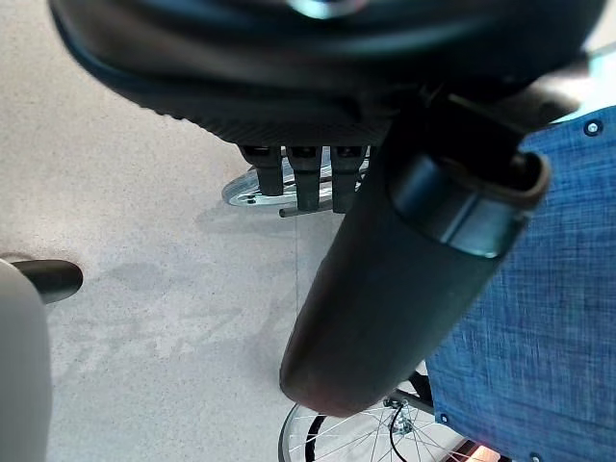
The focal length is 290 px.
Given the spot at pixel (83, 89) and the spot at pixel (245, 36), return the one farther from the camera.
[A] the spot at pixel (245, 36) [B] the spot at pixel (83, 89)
B
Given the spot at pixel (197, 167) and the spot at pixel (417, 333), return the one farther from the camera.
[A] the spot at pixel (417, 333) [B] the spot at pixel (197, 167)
B
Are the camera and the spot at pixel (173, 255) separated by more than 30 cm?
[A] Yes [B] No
A
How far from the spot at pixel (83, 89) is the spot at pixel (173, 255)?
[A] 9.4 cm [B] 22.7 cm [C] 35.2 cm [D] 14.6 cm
C
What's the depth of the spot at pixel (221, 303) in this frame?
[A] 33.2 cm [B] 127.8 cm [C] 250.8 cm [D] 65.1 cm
D
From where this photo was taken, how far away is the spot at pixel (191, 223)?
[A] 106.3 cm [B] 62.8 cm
B
